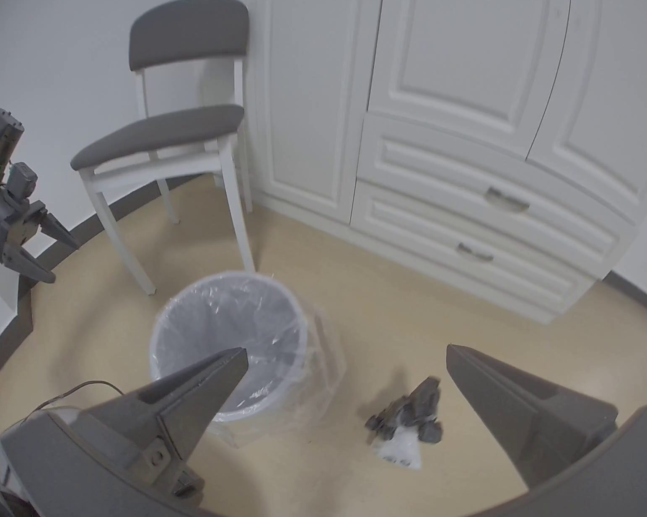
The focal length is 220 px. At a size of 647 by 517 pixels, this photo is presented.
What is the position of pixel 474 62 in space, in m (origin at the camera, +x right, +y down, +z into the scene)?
(0.301, -0.397, 0.275)

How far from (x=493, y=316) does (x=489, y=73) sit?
67.4 centimetres

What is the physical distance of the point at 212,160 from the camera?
1.271 ft

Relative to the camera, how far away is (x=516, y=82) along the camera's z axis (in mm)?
250

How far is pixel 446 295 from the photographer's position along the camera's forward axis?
24.89 inches

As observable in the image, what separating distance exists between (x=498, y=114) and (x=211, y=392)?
59.1 cm

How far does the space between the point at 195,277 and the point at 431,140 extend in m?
0.77

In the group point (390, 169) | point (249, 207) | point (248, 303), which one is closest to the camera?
point (248, 303)

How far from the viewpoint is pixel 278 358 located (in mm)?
285

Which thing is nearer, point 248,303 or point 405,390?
point 248,303

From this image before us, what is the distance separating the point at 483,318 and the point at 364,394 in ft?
1.44

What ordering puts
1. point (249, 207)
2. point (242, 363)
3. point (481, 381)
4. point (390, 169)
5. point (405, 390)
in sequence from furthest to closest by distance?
point (249, 207), point (390, 169), point (405, 390), point (242, 363), point (481, 381)

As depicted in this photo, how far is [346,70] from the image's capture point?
0.42 m

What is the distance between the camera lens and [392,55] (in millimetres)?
350

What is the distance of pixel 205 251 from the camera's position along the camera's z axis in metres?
0.72

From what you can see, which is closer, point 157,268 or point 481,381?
point 481,381

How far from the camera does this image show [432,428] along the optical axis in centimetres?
26.7

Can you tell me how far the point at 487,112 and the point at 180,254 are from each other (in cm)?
98.8

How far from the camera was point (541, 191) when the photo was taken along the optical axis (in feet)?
1.10

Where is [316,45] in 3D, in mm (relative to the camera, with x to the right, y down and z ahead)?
(-32, -548, 411)

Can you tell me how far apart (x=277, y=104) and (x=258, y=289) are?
58.3 centimetres

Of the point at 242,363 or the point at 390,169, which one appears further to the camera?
the point at 390,169

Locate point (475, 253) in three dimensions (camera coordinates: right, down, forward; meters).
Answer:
(0.432, -0.008, 0.535)
